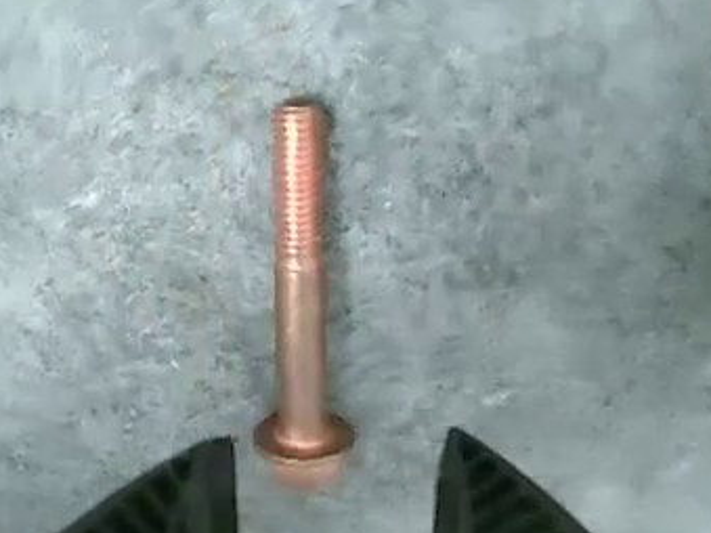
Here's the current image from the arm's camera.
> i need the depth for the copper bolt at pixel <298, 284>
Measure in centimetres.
17.9cm
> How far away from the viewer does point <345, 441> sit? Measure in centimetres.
19.3cm
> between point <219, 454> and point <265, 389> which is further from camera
point <265, 389>
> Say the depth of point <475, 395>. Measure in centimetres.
19.7cm
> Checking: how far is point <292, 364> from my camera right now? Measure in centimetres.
18.4cm
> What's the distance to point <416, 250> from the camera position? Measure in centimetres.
18.3cm
